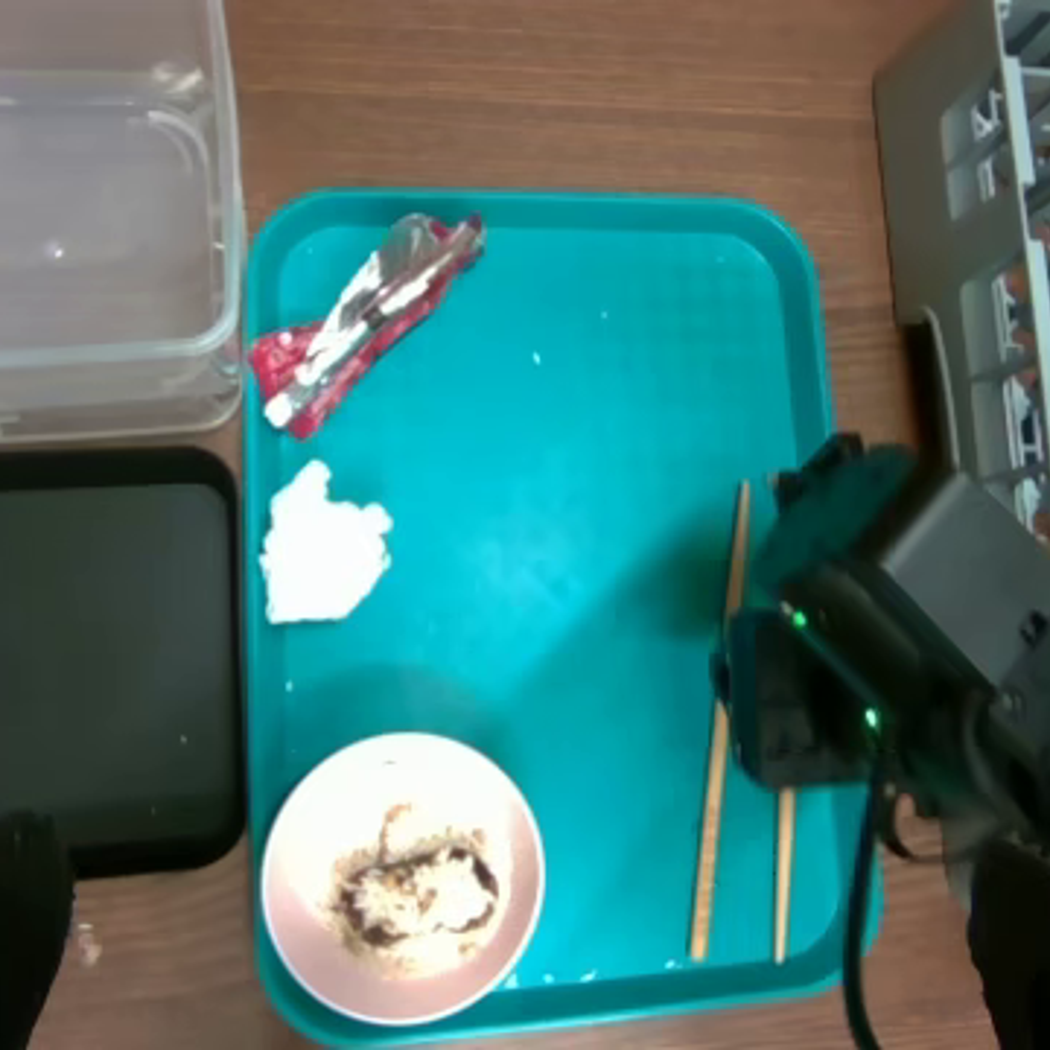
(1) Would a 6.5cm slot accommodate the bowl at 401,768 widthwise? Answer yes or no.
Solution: no
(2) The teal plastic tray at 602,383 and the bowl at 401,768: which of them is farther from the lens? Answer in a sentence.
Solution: Of the teal plastic tray at 602,383 and the bowl at 401,768, the one with the larger depth is the teal plastic tray.
